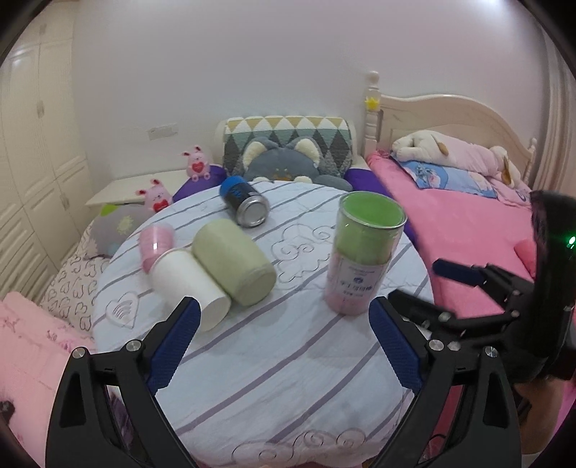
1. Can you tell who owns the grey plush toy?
No, I can't tell from the photo.
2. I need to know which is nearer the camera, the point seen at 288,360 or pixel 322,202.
point seen at 288,360
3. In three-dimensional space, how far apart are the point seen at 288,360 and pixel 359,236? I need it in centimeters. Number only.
14.4
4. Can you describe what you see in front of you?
I see my black gripper near several coloured cylinders on a white patterned surface in a bedroom, with soft toys and a bed with pink bedding behind.
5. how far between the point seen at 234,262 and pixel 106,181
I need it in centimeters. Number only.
194.7
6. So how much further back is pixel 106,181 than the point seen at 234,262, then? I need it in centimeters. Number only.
117.5
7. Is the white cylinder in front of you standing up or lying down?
Lying down.
